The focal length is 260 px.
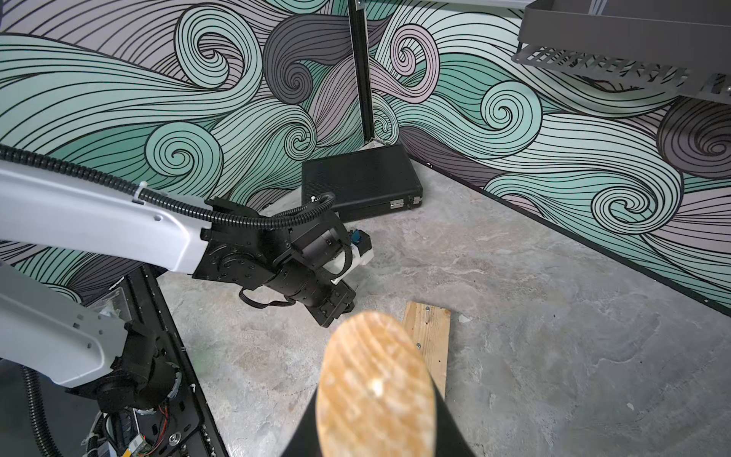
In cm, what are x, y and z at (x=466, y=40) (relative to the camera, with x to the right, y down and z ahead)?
(20.7, -38.2, 56.4)

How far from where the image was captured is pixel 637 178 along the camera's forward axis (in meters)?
0.475

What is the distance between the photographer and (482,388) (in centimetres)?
41.1

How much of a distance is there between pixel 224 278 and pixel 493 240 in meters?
0.547

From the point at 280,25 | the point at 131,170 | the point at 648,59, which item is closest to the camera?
the point at 648,59

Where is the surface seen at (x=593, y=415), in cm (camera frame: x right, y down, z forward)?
(32.9, 26.2, 38.0)

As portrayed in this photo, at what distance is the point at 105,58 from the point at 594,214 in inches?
38.22

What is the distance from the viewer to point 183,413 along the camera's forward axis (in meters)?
0.403

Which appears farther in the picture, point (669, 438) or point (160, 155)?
point (160, 155)

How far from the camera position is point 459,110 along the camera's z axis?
2.179 ft

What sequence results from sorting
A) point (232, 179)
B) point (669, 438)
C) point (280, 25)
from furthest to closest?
point (232, 179) → point (280, 25) → point (669, 438)

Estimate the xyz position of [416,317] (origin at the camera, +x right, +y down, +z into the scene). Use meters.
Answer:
(0.078, 0.150, 0.453)

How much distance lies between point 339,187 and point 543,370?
0.539 meters

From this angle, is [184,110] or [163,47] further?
[184,110]

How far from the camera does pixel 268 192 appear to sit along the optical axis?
30.00 inches

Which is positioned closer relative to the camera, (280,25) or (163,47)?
(163,47)

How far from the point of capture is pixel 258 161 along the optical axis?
70.1 centimetres

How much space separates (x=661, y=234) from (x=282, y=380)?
0.741m

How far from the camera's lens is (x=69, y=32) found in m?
0.398

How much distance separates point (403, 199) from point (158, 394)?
0.567 meters

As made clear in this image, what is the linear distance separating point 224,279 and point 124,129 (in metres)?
0.431

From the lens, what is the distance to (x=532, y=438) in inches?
14.50

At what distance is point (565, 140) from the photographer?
527 mm
